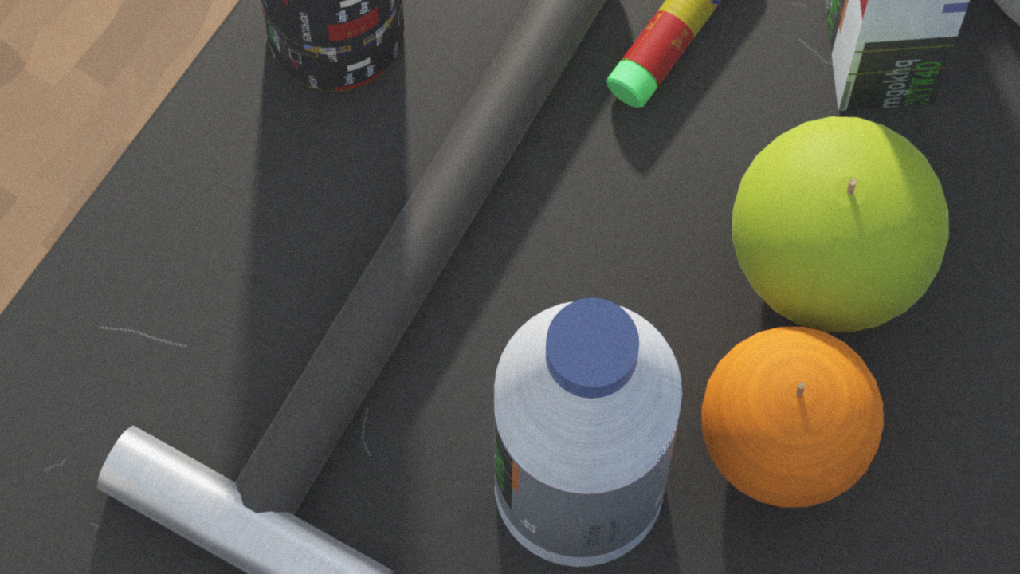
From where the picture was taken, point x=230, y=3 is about 2.17 meters away.
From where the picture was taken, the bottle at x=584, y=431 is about 1.10 meters away.
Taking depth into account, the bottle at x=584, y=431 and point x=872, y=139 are 0.19 meters apart.
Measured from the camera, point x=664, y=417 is 1.12 meters away.
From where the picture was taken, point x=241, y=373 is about 1.26 meters away.
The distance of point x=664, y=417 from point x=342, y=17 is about 0.21 meters.
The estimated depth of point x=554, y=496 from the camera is 1.15 meters.
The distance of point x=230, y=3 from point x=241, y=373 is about 0.94 meters.
